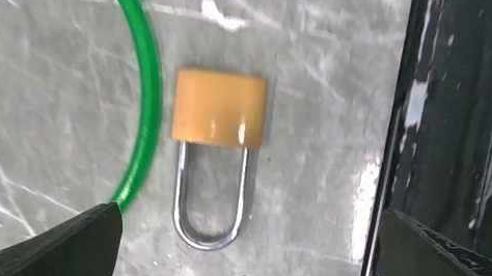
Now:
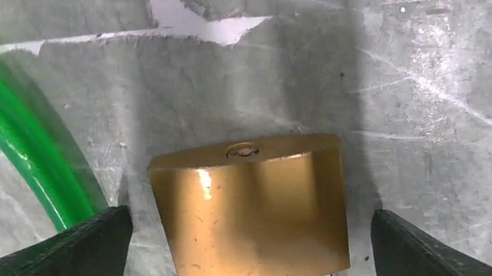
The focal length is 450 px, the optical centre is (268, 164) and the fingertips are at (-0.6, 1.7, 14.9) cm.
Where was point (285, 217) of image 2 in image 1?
[235, 110]
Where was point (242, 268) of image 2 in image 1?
[204, 131]
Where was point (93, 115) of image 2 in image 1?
[158, 44]
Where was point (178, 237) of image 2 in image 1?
[180, 105]
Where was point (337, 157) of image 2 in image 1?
[267, 91]
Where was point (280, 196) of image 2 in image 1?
[236, 98]
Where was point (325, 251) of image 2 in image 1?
[249, 136]
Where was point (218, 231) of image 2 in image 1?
[200, 107]
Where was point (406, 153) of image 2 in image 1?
[298, 103]
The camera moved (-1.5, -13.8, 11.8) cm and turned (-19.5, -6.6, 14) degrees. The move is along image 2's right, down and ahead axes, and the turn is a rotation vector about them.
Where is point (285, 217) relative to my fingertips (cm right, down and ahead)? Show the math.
Match in image 1: (235, 110)
Lens distortion: small
Corrected for the turn = (235, 110) rotated by (19.5, 6.6, -14) degrees = (253, -52)
Shift in y = -52 - 217 = -269 px
Pixels from centre = -52 - 164 = -216 px
Depth = (focal length × move down - pixels from centre × move ahead) / shift = (450 × (-13.8) - (-216) × 11.8) / (-269) = (-6210 - (-2548.8)) / (-269) = -3661.2 / (-269) = 13.6 cm
Right of the camera = (x - centre x) × depth / focal length = (285 - 268) × 13.6 / 450 = 0.5 cm
Down from the camera = (y - centre y) × depth / focal length = (217 - 164) × 13.6 / 450 = 1.6 cm
Offset = (right, down, depth) - fingertips = (0.5, 1.6, 13.6) - (-0.6, 1.7, 14.9) = (1.1, -0.1, -1.3) cm
Would closing now pinch that exact spot? maybe
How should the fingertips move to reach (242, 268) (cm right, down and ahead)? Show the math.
Match in image 1: (204, 131)
Lens distortion: small
Corrected for the turn = (204, 131) rotated by (19.5, 6.6, -14) degrees = (227, -19)
Shift in y = -19 - 268 = -287 px
Pixels from centre = -19 - 164 = -183 px
Depth = (focal length × move down - pixels from centre × move ahead) / shift = (450 × (-13.8) - (-183) × 11.8) / (-287) = (-6210 - (-2159.4)) / (-287) = -4050.6 / (-287) = 14.1 cm
Right of the camera = (x - centre x) × depth / focal length = (242 - 268) × 14.1 / 450 = -0.8 cm
Down from the camera = (y - centre y) × depth / focal length = (268 - 164) × 14.1 / 450 = 3.3 cm
Offset = (right, down, depth) - fingertips = (-0.8, 3.3, 14.1) - (-0.6, 1.7, 14.9) = (-0.2, 1.6, -0.8) cm
Would closing now pinch that exact spot? yes
